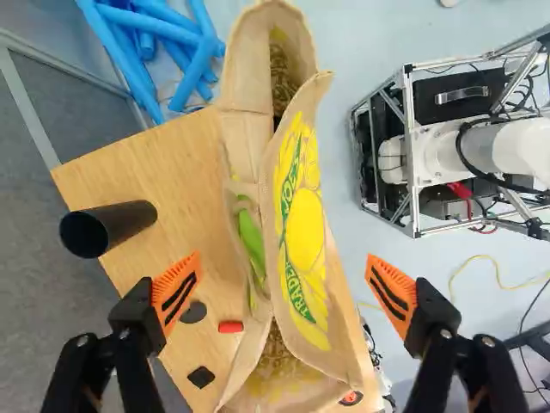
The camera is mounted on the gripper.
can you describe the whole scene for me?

a long tan bag with a yellow and green print lies across a wooden table, next to a black cylinder and some small red and dark objects. two orange-tipped gripper fingers come in from the bottom of the view. behind the table there are blue foam-like tubes on one side and a metal frame with white and black equipment and cables on the other.

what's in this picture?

a robot gripper with orange fingertips is reaching over a wooden table with a brown bag and a few small items on it.

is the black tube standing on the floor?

no, the black tube is on the wooden table.

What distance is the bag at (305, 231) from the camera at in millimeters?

415

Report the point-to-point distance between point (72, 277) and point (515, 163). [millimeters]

1052

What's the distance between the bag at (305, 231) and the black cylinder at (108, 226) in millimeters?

353

